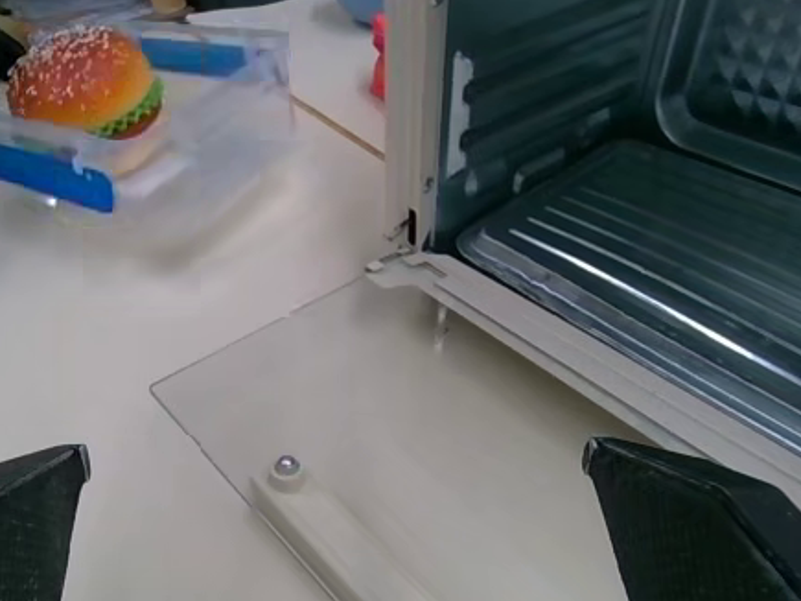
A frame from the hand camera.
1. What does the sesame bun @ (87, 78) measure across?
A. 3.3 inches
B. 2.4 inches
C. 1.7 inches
A
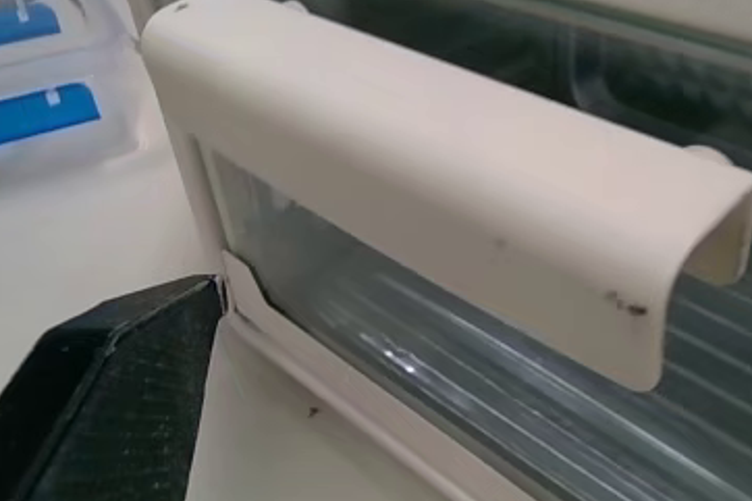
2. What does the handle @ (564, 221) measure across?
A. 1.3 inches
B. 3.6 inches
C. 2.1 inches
A
